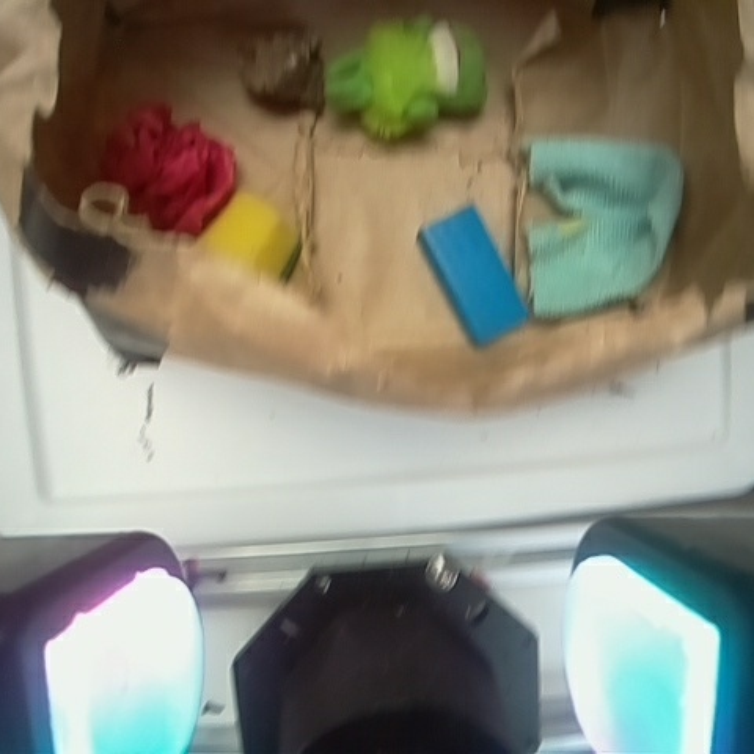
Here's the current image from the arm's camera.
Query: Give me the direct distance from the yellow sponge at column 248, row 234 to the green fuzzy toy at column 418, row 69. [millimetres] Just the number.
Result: 102
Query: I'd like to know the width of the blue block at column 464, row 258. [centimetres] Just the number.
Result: 3.1
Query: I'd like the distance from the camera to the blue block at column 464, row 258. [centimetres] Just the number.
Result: 24.8
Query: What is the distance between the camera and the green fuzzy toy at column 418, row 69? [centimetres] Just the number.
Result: 21.8
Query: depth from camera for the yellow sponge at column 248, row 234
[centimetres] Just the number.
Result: 21.7
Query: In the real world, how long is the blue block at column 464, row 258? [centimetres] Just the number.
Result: 6.3
